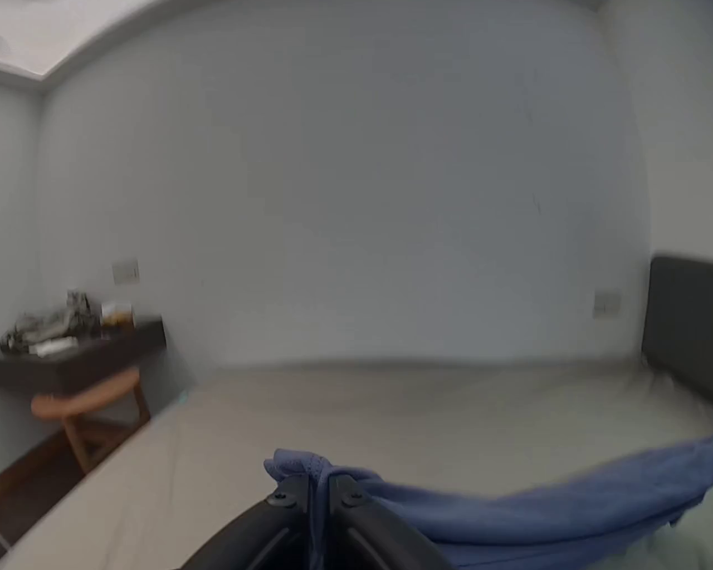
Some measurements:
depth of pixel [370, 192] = 116.6 centimeters
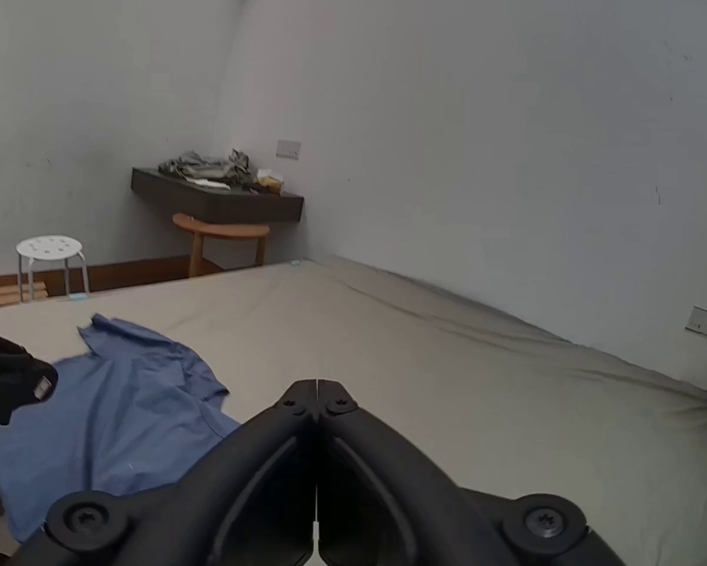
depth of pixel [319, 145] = 165.4 centimeters
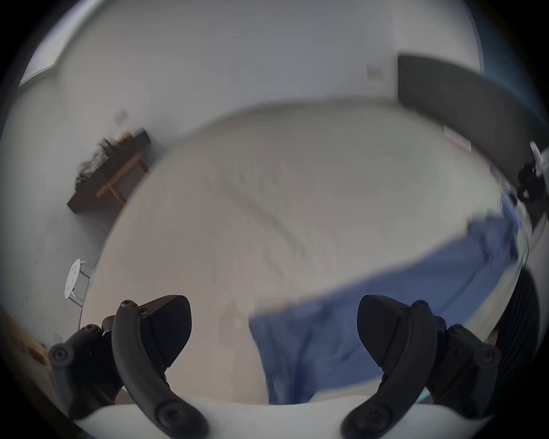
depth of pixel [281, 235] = 31.5 centimeters
